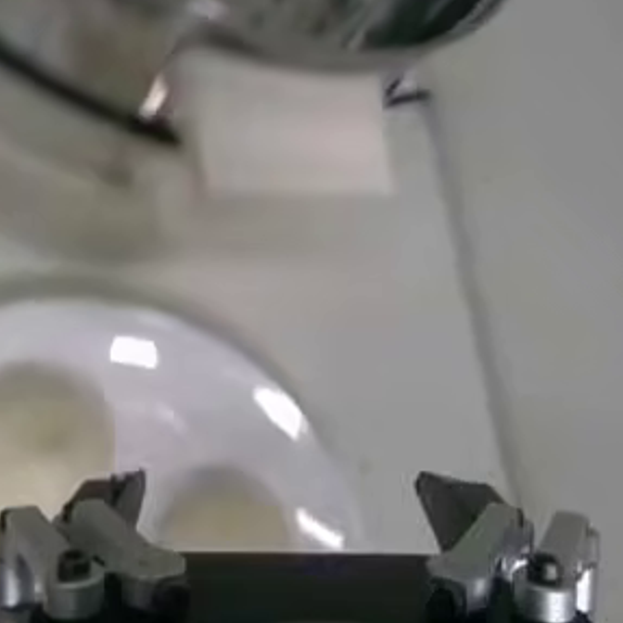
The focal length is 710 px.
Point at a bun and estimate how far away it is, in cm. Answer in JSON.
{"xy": [226, 513], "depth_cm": 37.7}
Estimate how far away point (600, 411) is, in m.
0.481
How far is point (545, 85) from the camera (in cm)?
51.7
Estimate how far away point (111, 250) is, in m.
0.383
